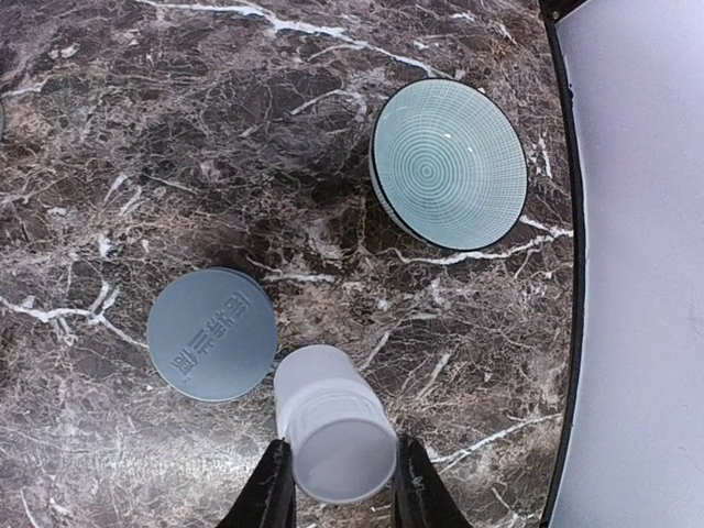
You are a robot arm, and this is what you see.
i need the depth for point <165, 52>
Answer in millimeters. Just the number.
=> 229
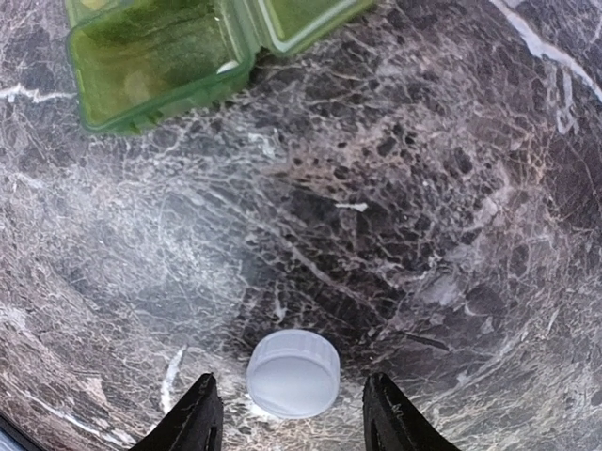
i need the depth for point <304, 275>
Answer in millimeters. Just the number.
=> 93
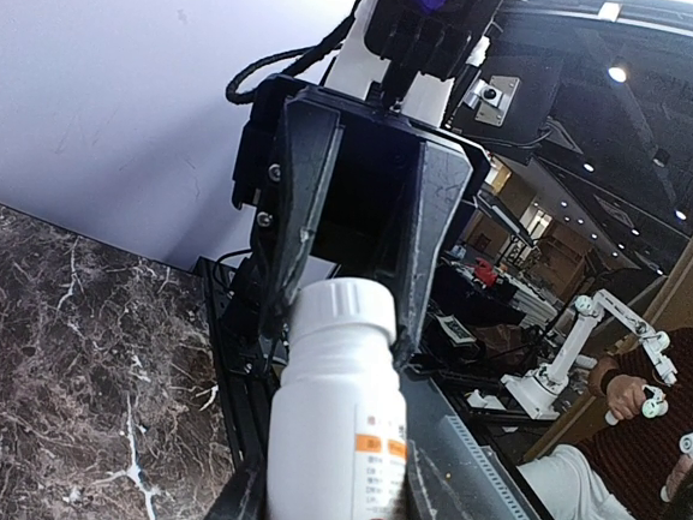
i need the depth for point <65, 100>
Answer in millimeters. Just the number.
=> 534
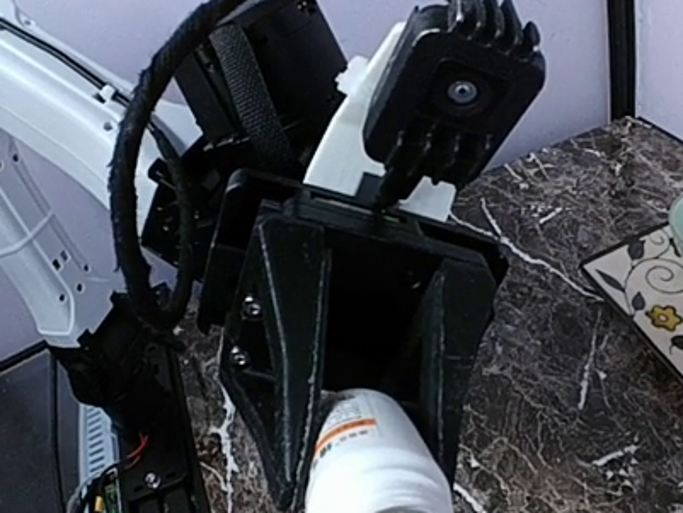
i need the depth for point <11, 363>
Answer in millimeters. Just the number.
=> 697
